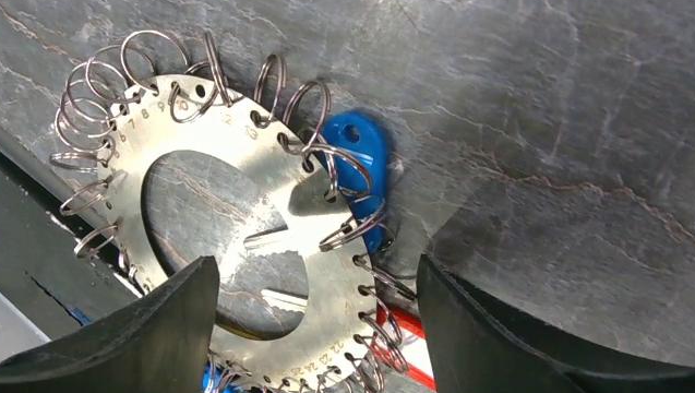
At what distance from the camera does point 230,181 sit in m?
0.174

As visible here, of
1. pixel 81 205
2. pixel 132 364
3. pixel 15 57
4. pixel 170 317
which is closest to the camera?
pixel 132 364

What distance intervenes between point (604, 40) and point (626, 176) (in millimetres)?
33

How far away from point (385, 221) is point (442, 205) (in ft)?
0.065

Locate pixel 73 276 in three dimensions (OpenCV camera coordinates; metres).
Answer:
(-0.155, 0.045, 0.255)

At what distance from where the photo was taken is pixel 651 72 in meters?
0.106

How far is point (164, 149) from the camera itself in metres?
0.177

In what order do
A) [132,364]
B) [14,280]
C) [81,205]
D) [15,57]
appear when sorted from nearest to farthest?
[132,364]
[15,57]
[81,205]
[14,280]

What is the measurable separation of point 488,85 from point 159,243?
0.520 ft

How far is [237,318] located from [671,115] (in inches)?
6.90

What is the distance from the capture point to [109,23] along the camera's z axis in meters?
0.166

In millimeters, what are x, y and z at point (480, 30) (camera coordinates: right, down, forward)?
(32, -40, 117)

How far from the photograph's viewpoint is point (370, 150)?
0.140 meters

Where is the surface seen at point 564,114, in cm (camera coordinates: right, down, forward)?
(5.2, -2.0, 11.7)

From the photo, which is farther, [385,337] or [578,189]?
[385,337]

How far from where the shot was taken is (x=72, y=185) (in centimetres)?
22.1

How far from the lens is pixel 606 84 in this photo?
110mm

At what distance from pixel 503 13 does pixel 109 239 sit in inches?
8.26

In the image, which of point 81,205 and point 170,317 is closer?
point 170,317

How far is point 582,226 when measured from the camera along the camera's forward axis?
0.127m

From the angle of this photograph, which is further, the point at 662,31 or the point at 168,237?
the point at 168,237

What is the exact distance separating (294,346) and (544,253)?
0.112 metres

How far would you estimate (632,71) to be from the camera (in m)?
0.107
